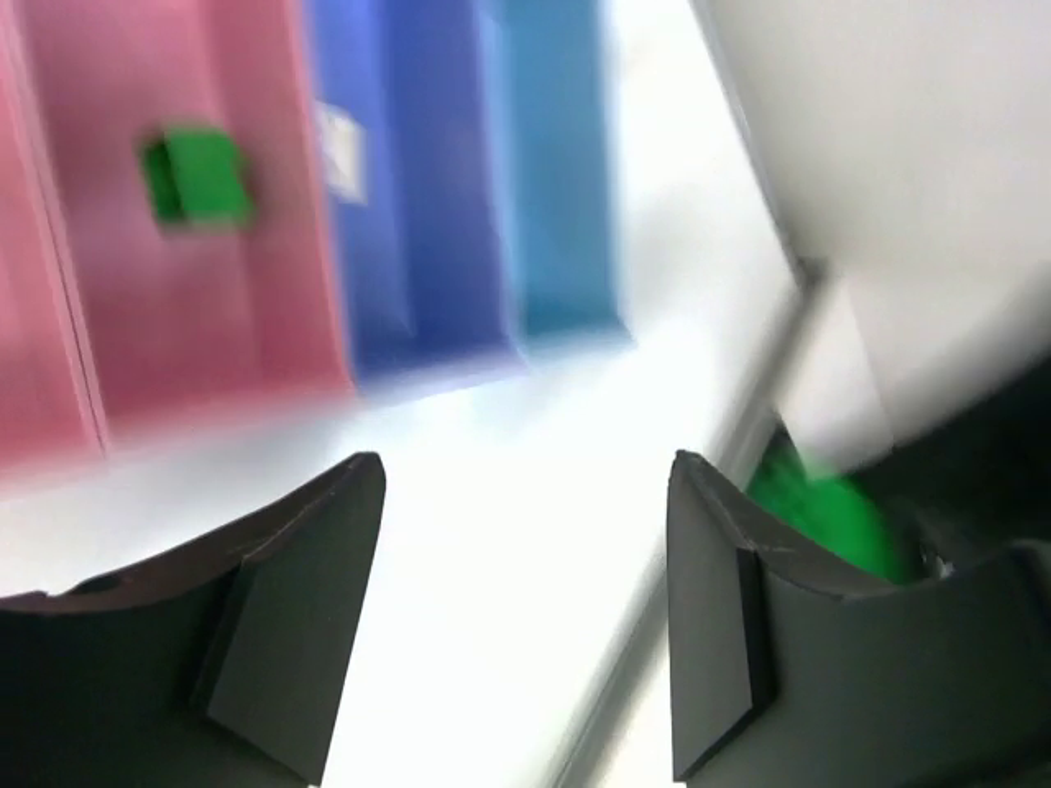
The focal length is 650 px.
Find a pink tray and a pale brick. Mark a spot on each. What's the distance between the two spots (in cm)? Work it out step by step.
Pink tray: at (247, 311), depth ~ 25.8 cm
Pale brick: at (340, 150), depth ~ 28.3 cm
Offset in the image plane ~ 8.0 cm
Depth offset = 28.3 - 25.8 = 2.5 cm
Total distance = sqrt(offset in the image plane**2 + depth offset**2) = sqrt(8.0**2 + 2.5**2) = 8.4 cm
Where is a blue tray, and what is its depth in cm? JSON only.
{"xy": [413, 247], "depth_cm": 29.5}
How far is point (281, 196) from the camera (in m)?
0.22
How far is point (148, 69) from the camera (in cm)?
23.3
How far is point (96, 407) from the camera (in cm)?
17.3
